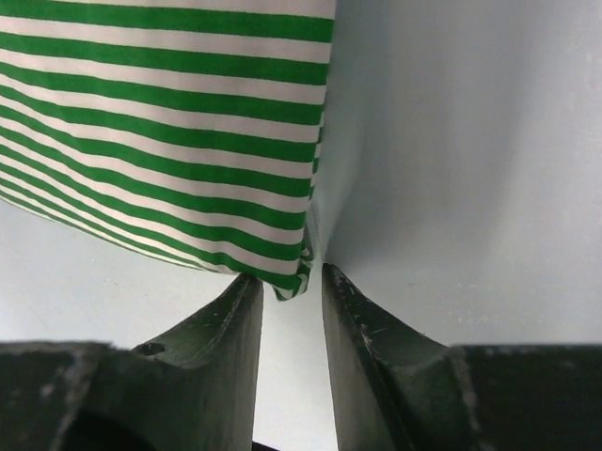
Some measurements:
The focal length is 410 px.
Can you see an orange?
No.
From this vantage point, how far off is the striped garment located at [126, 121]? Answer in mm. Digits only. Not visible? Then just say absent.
123
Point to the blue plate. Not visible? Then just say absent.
absent
